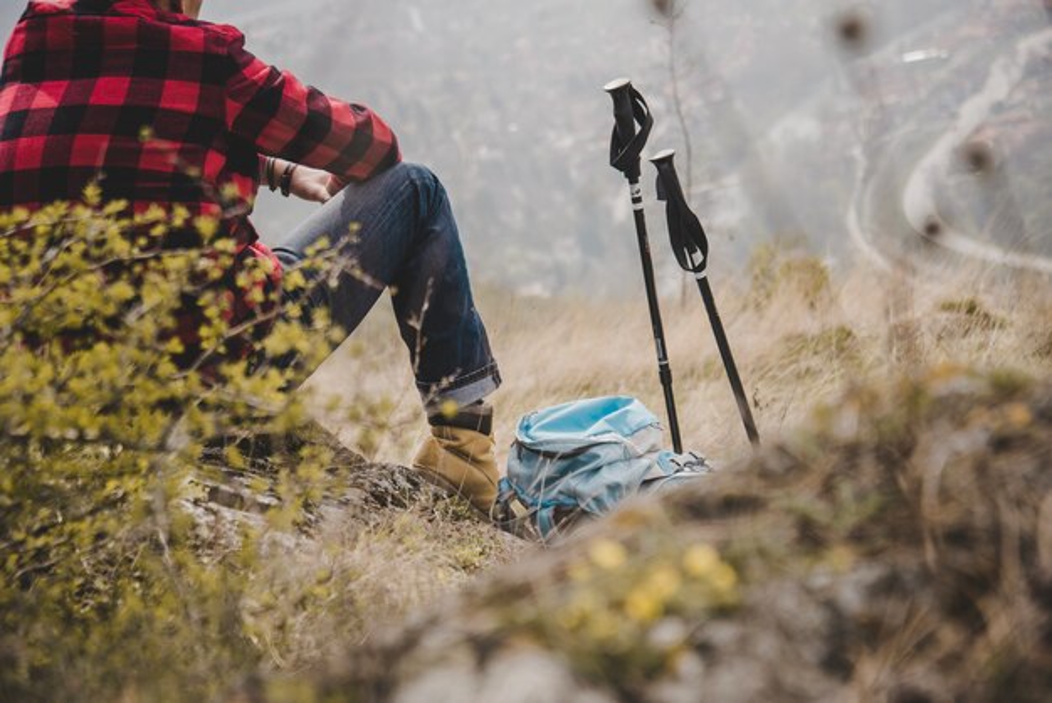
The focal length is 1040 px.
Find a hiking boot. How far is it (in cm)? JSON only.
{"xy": [461, 461], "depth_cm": 159.0}
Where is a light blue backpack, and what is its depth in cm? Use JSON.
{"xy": [585, 465], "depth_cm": 160.5}
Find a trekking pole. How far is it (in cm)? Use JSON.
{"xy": [631, 170], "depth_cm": 175.5}
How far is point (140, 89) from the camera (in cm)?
127.0
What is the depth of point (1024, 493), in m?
0.807
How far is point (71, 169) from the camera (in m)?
1.266
